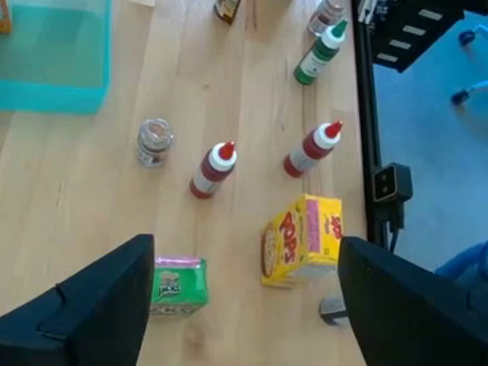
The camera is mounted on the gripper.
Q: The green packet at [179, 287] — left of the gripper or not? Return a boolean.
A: True
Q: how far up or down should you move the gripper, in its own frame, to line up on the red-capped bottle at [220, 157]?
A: Down: 7.7 cm.
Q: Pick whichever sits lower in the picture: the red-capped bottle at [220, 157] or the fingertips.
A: The fingertips.
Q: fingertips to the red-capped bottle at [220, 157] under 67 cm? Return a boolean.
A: True
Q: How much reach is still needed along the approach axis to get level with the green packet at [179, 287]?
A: 21.3 cm.
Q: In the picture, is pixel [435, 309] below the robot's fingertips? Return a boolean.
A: True.
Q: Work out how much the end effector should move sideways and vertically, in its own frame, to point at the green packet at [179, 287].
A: Left: 3.3 cm; down: 15.3 cm.
